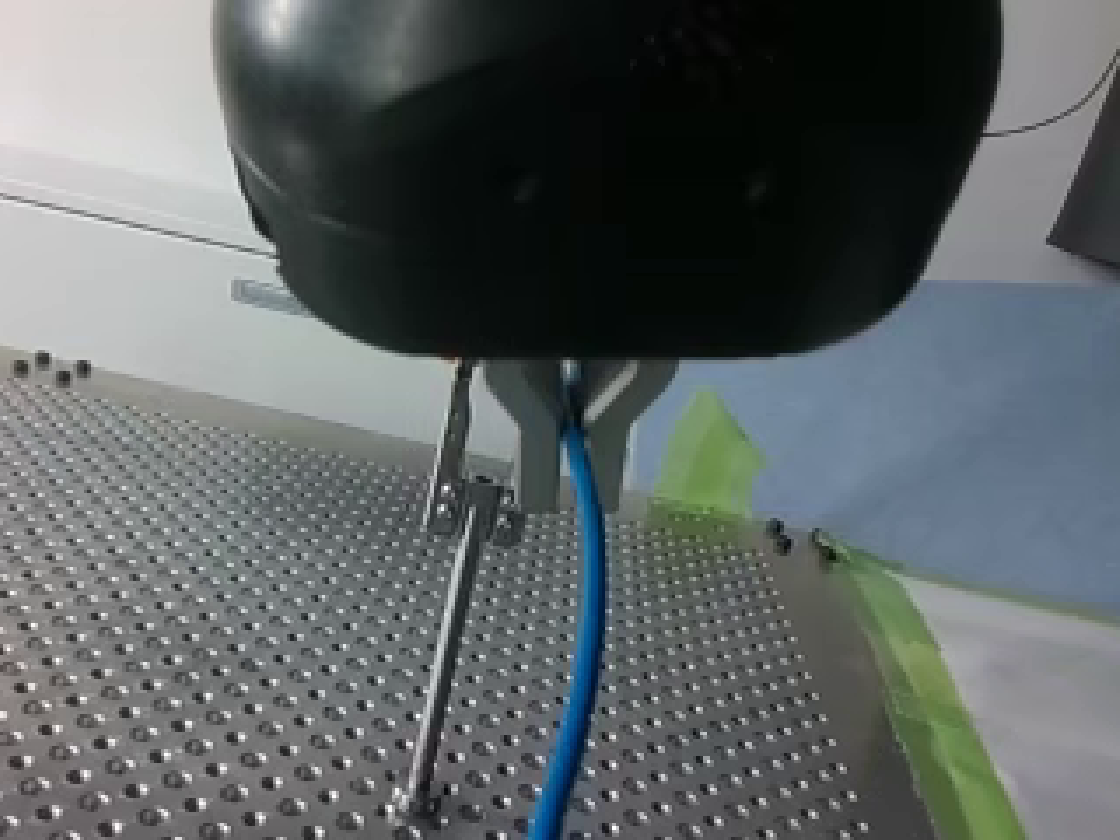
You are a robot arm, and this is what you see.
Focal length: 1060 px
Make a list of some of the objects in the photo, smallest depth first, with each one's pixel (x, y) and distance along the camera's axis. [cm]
- metal post: [446, 498], 33.8 cm
- metal post: [484, 502], 33.8 cm
- green tape: [964, 796], 45.7 cm
- green tape: [712, 463], 76.7 cm

